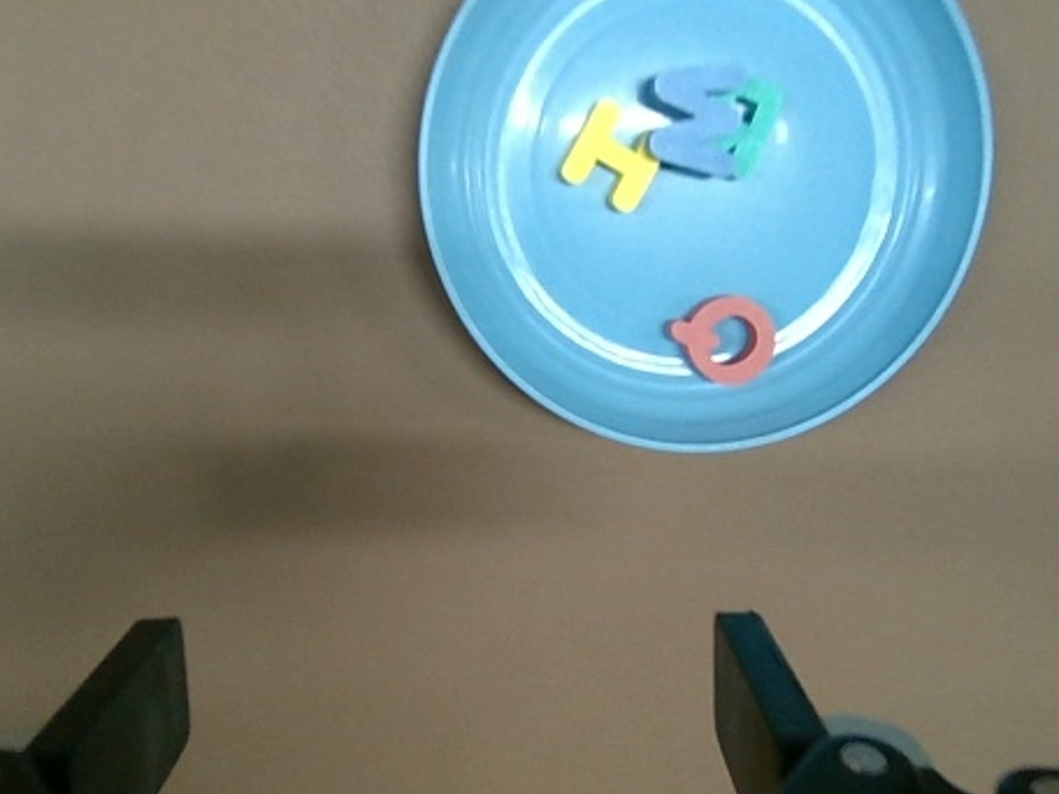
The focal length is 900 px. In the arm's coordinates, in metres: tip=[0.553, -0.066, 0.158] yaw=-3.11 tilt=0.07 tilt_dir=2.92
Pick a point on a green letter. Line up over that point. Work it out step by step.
Green letter: at (755, 126)
Going straight down, the gripper lands at: (444, 404)
Error right in the image ≈ 0.111 m
Error up in the image ≈ 0.098 m
Image right, in the arm's axes = (cos(yaw), sin(yaw)) = (cos(-3.11), sin(-3.11)) = (-1.000, -0.032)
Image up, in the arm's axes = (-sin(yaw), cos(yaw)) = (0.032, -1.000)
Move = error right × image right + error up × image up = 0.111 × (-1.000, -0.032) + 0.098 × (0.032, -1.000) = (-0.108, -0.102) m
New position = tip + move = (0.553, -0.066) + (-0.108, -0.102) = (0.445, -0.168) m
Distance to move = √((-0.108)² + (-0.102)²) = 0.149 m
Lined up before moving (within 0.02 m)? 0.149 ≥ 0.02, so no
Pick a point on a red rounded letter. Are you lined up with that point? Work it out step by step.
Red rounded letter: at (725, 340)
Going straight down, the gripper lands at: (444, 404)
Error right in the image ≈ 0.102 m
Error up in the image ≈ 0.022 m
Image right, in the arm's axes = (cos(yaw), sin(yaw)) = (cos(-3.11), sin(-3.11)) = (-1.000, -0.032)
Image up, in the arm's axes = (-sin(yaw), cos(yaw)) = (0.032, -1.000)
Move = error right × image right + error up × image up = 0.102 × (-1.000, -0.032) + 0.022 × (0.032, -1.000) = (-0.101, -0.025) m
New position = tip + move = (0.553, -0.066) + (-0.101, -0.025) = (0.452, -0.091) m
Distance to move = √((-0.101)² + (-0.025)²) = 0.104 m
Lined up (within 0.02 m)? 0.104 ≥ 0.02, so no
